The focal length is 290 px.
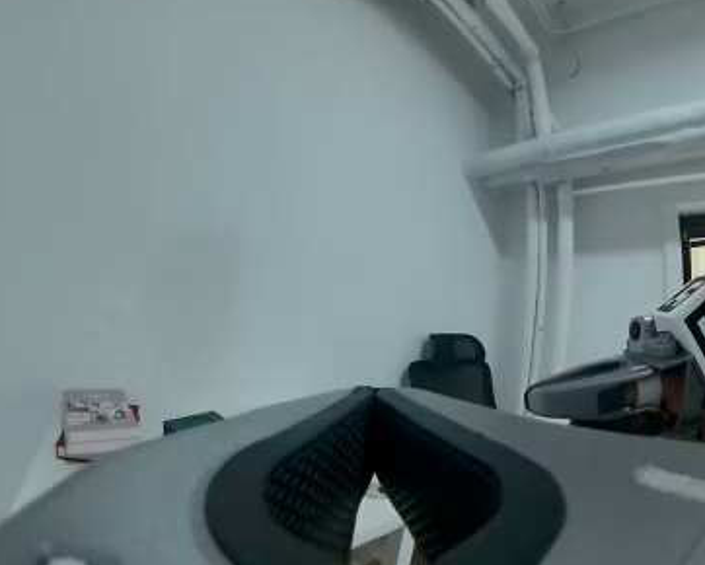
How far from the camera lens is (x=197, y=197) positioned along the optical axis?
828mm

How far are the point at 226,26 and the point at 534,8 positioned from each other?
1.92 m

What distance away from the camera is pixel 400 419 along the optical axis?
3.88 inches

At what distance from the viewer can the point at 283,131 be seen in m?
0.98

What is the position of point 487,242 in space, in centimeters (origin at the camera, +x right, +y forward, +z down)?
(91.2, 184.8, -25.9)

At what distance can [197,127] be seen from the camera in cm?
80.3

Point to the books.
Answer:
[96,419]

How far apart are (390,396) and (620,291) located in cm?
196.1

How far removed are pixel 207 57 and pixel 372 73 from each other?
79.0cm

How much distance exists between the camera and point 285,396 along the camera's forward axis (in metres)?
1.03

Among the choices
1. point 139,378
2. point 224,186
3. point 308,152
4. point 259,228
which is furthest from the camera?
point 308,152

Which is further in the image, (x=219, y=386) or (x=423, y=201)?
(x=423, y=201)

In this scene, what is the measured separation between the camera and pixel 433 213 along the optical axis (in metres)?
1.49

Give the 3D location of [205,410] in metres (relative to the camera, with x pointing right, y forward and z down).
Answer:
(-0.466, 0.864, 0.413)

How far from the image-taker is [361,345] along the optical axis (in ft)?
4.03

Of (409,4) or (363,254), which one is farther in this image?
(409,4)

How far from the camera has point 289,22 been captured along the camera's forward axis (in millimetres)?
942

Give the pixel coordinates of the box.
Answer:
(191, 423)

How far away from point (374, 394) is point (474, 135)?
2120mm
